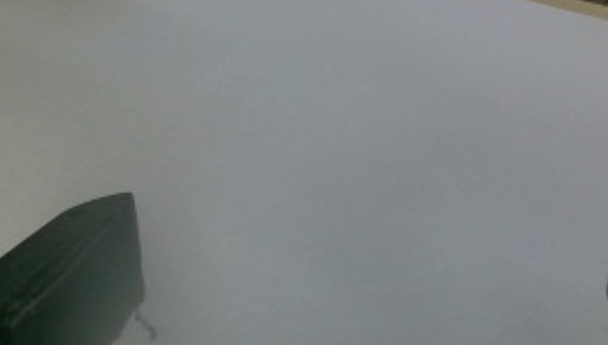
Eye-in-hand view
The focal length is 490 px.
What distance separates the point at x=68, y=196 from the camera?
206 millimeters, roughly.
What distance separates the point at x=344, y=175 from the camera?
215 millimeters, roughly.
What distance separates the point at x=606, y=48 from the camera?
323 millimeters, roughly.
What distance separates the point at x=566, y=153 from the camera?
228 millimeters, roughly.
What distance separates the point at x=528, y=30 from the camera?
345 millimeters, roughly.
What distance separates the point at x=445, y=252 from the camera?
181 millimeters, roughly.
